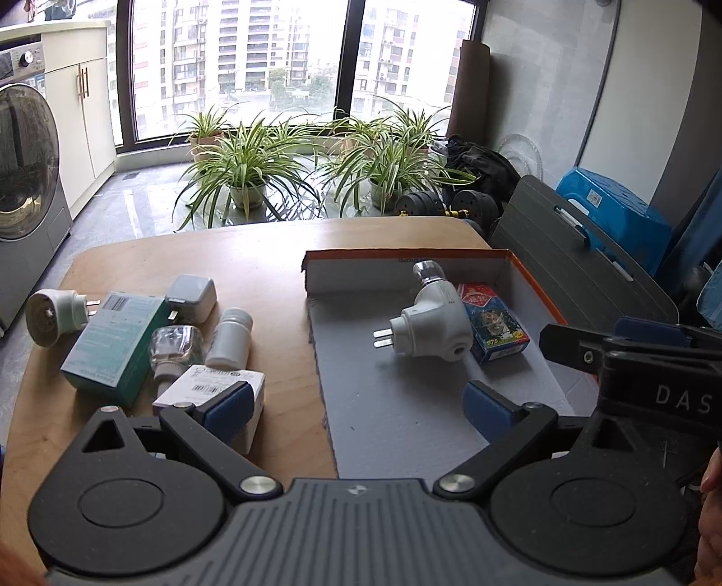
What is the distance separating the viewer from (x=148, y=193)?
1226 mm

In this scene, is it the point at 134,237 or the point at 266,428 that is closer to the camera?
the point at 266,428

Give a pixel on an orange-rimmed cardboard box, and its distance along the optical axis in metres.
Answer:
(406, 255), 0.315 metres

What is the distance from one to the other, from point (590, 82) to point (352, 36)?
1126mm

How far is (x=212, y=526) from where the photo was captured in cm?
4.5

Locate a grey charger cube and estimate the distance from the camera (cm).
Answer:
(192, 297), 26.5 cm

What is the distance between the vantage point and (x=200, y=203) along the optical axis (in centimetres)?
101.9

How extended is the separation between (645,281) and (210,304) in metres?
0.738

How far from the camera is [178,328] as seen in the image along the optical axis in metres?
0.240

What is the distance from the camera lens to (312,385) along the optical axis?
0.824 feet

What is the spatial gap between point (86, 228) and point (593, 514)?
1509mm

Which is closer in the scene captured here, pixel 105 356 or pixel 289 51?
pixel 105 356

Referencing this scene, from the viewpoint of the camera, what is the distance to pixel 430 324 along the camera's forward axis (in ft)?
0.825

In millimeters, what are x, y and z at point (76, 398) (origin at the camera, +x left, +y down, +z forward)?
(236, 76, 201)

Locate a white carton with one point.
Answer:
[211, 387]

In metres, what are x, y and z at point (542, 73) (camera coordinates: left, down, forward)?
(-0.795, -1.015, 1.037)

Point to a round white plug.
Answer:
(52, 315)

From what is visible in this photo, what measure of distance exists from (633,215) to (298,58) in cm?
159.3

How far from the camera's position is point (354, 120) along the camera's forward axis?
142.5 centimetres

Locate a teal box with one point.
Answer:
(113, 342)

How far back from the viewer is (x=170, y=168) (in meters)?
1.413

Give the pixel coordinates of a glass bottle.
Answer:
(173, 347)

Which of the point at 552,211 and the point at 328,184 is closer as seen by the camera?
the point at 552,211
